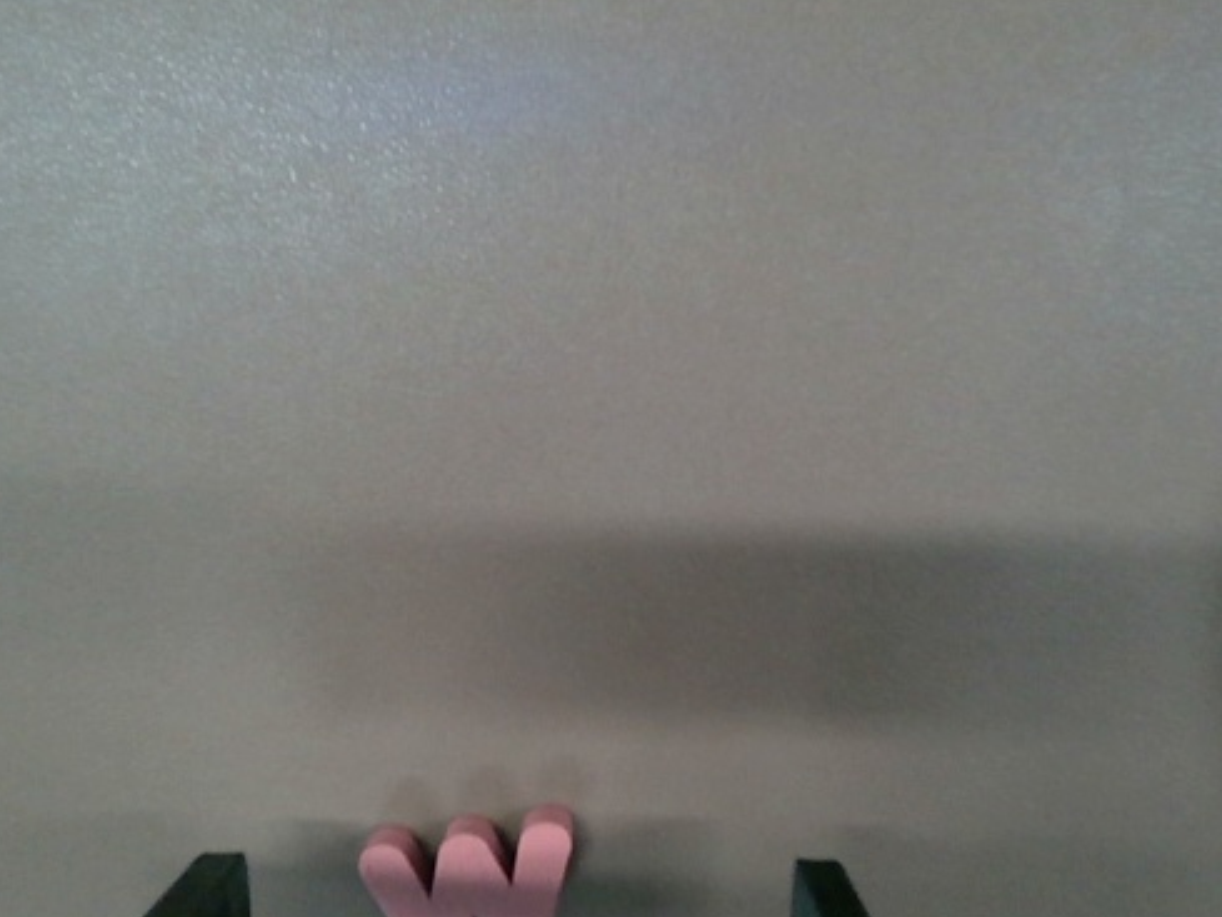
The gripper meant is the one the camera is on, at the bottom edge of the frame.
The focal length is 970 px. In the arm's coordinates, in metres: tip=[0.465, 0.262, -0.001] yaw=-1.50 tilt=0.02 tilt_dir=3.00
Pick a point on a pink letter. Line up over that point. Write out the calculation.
Pink letter: at (428, 900)
Where the gripper would land: (529, 888)
Gap right in the picture ≈ -0.017 m
Gap up in the picture ≈ -0.002 m
Picture right, in the arm's axes = (cos(yaw), sin(yaw)) = (cos(-1.50), sin(-1.50)) = (0.071, -0.997)
Picture up, in the arm's axes = (-sin(yaw), cos(yaw)) = (0.997, 0.071)
Move = gap right × picture right + gap up × picture up = -0.017 × (0.071, -0.997) + (-0.002) × (0.997, 0.071) = (-0.003, 0.017) m
New position = tip + move = (0.465, 0.262) + (-0.003, 0.017) = (0.462, 0.279) m
Length of the move = √((-0.003)² + 0.017²) = 0.017 m
Already lined up (within 0.02 m)? 0.017 < 0.02, so yes
